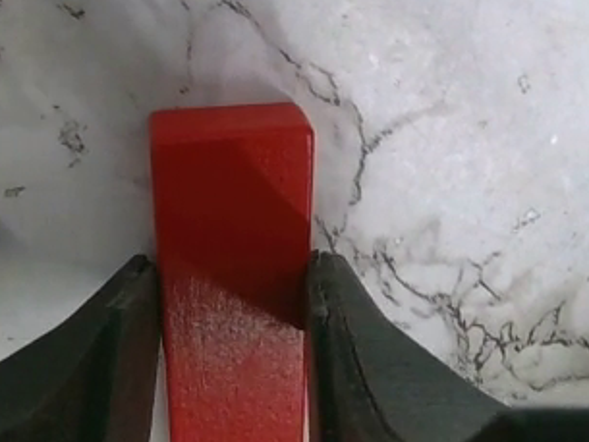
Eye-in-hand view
### Of the spot at (238, 10) and the spot at (489, 126), which lies nearer to the camera?
the spot at (238, 10)

### Estimate the camera's range to the spot at (128, 176). (in mm) Roughly is fine. Say it as you would aloud.
one hundred forty-one millimetres

### How far does the camera sit from the spot at (153, 209)? (in mm) Roughly is fine. Say it as you would aloud.
one hundred forty-five millimetres

### I'm wondering how far the spot at (153, 209) is from the spot at (489, 126). (in mm) Roughly is fine. Say it as you would aloud.
sixty-nine millimetres

### the depth at the spot at (230, 367)? (in mm) Roughly is fine. Say it as you would aloud.
one hundred fifty millimetres

### Say the depth of the spot at (448, 112). (in mm) Roughly is fine. Say it as you would aloud.
one hundred forty-nine millimetres

### Estimate the camera's range to the spot at (238, 392). (in mm) Roughly is fine. Say it as you would aloud.
one hundred fifty-four millimetres

### What distance is there between the spot at (230, 367) and the spot at (448, 112)? (in mm) Roughly is fine. Say it as you would aloud.
sixty-six millimetres

